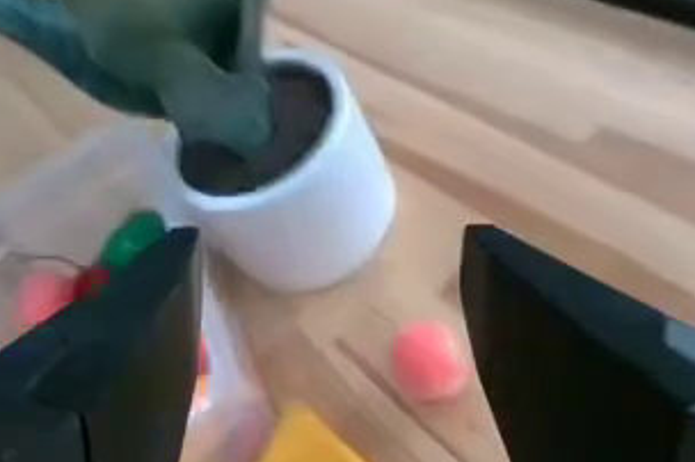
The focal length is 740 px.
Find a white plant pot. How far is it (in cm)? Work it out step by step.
Pixel: (298, 229)
Edge pixels: (214, 244), (365, 121)
Span in pixels = sqrt((365 - 214)^2 + (244 - 121)^2) = 195 px
Physical span ≈ 8.8 cm
Depth = focal length * physical span / span in pixels = 740 * 8.8 / 195 = 33.4 cm
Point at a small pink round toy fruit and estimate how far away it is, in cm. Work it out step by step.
Pixel: (430, 369)
Edge pixels: (414, 323), (439, 399)
Span in pixels = sqrt((439 - 414)^2 + (399 - 323)^2) = 80 px
Physical span ≈ 3.0 cm
Depth = focal length * physical span / span in pixels = 740 * 3.0 / 80 = 27.8 cm
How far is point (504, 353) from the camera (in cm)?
9.0
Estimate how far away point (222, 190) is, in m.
0.33
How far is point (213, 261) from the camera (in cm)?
39.4
